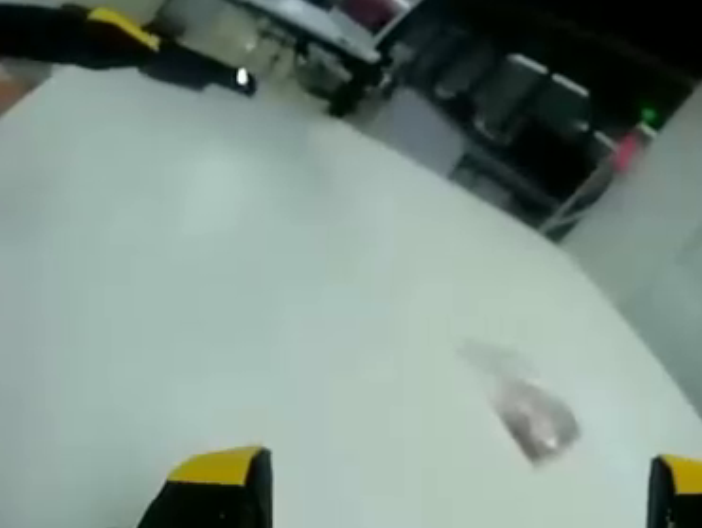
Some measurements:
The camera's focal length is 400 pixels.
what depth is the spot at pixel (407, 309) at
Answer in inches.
13.0 in
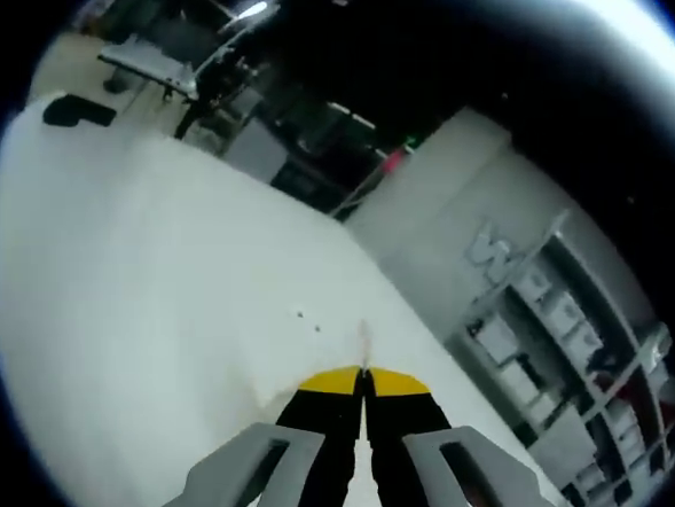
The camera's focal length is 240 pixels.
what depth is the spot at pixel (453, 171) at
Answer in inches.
88.3 in
